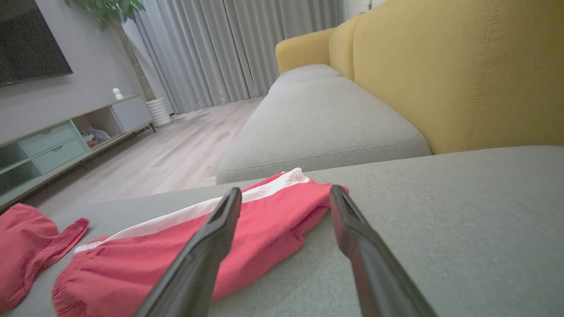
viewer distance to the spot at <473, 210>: 8.9in
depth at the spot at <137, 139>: 106.8in
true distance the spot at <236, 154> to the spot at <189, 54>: 138.7in
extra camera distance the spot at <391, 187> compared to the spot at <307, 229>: 2.0in
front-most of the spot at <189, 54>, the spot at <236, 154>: the spot at <236, 154>
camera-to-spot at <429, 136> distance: 21.1in
